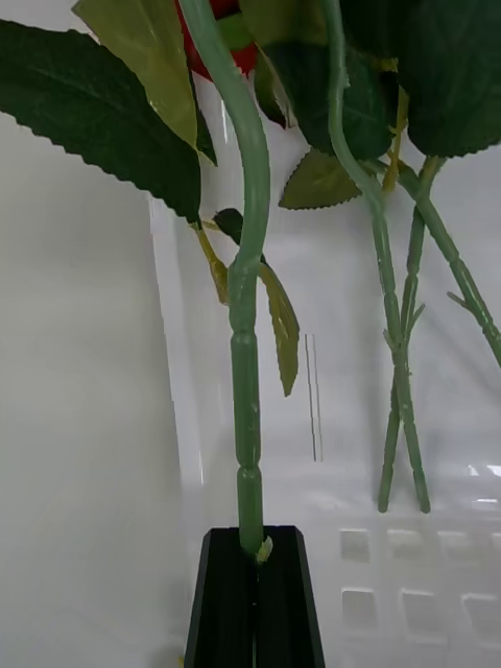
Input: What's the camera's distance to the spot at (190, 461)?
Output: 21.7 cm
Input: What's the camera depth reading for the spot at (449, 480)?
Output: 21.7 cm
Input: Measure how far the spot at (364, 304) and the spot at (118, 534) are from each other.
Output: 22.1 cm
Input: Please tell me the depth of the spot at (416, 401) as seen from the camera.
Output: 21.4 cm
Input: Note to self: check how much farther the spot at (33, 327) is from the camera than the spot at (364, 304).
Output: 5.2 cm
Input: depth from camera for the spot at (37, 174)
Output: 24.8 cm
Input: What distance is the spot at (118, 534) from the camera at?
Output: 27.6 cm
